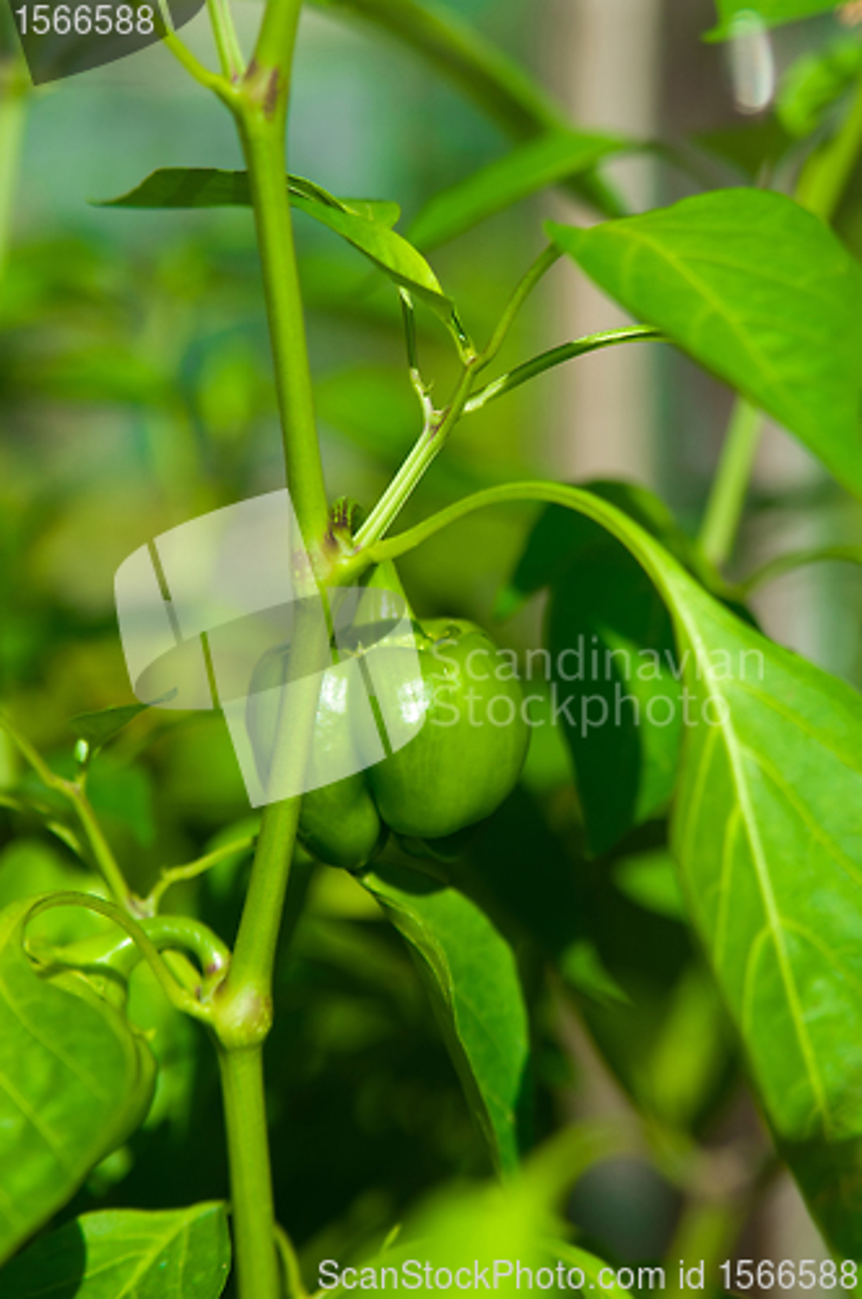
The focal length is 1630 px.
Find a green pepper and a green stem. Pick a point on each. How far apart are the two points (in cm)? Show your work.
Green pepper: at (424, 765), depth ≈ 29.8 cm
Green stem: at (284, 318), depth ≈ 26.7 cm
Offset in the image plane ≈ 7.8 cm
Depth offset = 29.8 − 26.7 = 3.1 cm
Distance = √(offset in the image plane² + depth offset²) = √(7.8² + 3.1²) = 8.4 cm
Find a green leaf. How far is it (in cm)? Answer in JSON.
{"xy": [608, 661], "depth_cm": 35.9}
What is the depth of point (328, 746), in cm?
29.2
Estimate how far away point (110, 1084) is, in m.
0.260
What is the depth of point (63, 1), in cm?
32.0
